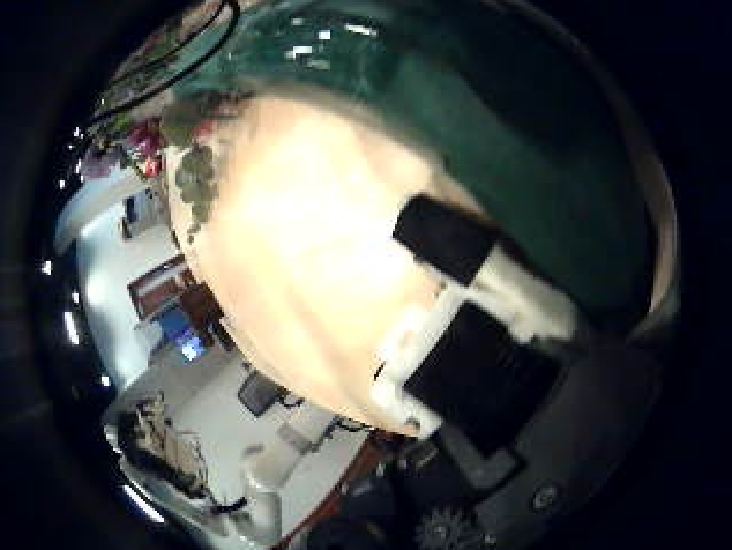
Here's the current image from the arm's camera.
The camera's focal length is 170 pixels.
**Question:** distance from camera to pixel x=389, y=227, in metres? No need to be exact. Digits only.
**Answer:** 0.07

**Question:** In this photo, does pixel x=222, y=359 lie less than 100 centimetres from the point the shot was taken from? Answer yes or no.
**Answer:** No.

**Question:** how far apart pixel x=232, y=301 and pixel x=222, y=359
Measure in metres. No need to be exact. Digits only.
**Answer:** 2.86

